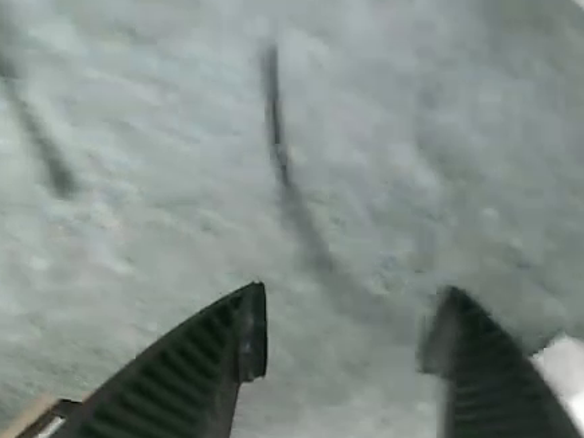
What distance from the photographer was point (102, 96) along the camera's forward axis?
0.185 m

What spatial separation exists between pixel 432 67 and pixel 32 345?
18.9 centimetres

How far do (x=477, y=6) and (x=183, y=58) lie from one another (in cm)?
8.4

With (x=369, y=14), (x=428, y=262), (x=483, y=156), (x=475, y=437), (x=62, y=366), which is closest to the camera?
(x=475, y=437)

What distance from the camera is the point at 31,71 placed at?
18.3 cm

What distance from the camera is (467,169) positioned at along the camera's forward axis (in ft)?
0.626

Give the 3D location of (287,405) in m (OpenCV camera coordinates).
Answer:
(-0.002, 0.078, 0.257)

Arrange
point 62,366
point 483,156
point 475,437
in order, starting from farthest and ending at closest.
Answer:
point 62,366 → point 483,156 → point 475,437

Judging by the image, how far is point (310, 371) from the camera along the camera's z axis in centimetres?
24.5

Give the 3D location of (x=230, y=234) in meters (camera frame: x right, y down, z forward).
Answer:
(-0.021, 0.005, 0.211)

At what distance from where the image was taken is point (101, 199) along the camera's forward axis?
206mm

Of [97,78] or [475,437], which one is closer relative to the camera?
[475,437]

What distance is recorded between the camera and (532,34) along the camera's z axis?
167mm

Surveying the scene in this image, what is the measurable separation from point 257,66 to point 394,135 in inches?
1.83

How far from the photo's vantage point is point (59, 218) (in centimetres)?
21.2

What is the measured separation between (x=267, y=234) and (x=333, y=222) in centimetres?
2.3

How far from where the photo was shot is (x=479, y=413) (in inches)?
3.65

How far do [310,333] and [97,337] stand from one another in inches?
3.33

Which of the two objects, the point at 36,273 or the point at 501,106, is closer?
the point at 501,106

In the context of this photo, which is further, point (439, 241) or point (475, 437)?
point (439, 241)

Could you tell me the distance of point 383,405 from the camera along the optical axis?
0.828 ft

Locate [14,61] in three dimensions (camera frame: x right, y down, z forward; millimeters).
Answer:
(-82, -47, 181)

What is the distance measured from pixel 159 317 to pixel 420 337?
0.100 m
